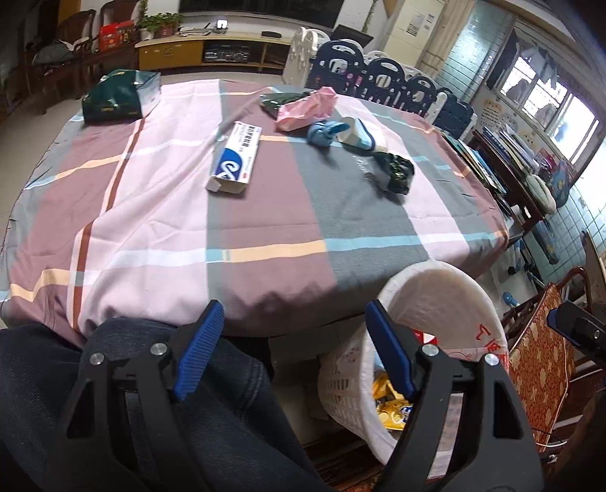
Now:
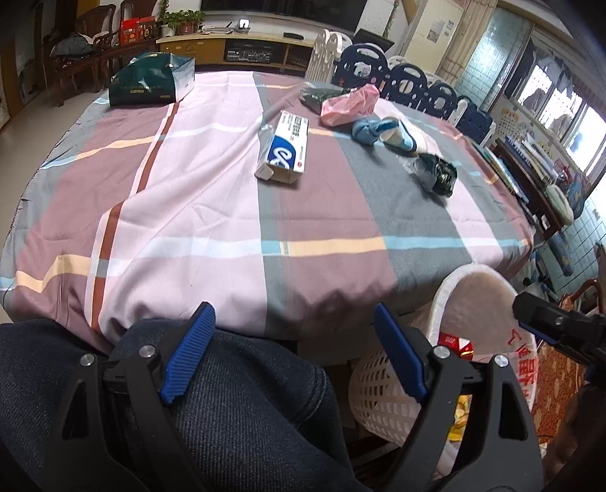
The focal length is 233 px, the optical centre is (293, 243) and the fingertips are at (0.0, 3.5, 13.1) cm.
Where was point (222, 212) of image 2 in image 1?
[173, 225]
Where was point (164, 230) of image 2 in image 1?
[125, 244]
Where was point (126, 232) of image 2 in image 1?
[96, 247]
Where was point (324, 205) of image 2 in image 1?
[267, 212]
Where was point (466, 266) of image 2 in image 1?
[419, 264]
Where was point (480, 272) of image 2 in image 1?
[435, 269]
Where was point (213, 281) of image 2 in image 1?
[165, 286]
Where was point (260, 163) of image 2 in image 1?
[209, 177]
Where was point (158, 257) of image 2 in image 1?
[121, 268]
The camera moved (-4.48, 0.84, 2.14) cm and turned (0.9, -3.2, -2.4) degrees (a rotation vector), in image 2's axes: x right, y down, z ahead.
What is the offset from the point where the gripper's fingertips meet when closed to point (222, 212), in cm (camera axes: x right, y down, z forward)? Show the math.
Match in image 1: (173, 225)
Lens distortion: too large to triangulate
Estimated depth ≈ 19.6 cm
Right of the camera ≈ -6.2 cm
Down from the camera ≈ -2.7 cm
From the fingertips = (right, down, depth) - fingertips = (-6.2, -2.7, 19.6) - (0.0, 3.5, 13.1) = (-6.2, -6.2, 6.5) cm
Between the fingers? no
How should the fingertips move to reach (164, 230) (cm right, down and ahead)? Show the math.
Match in image 1: (125, 244)
Lens distortion: too large to triangulate
Estimated depth ≈ 16.4 cm
Right of the camera ≈ -10.1 cm
Down from the camera ≈ -1.0 cm
From the fingertips = (right, down, depth) - fingertips = (-10.1, -1.0, 16.4) - (0.0, 3.5, 13.1) = (-10.1, -4.5, 3.3) cm
Between the fingers? no
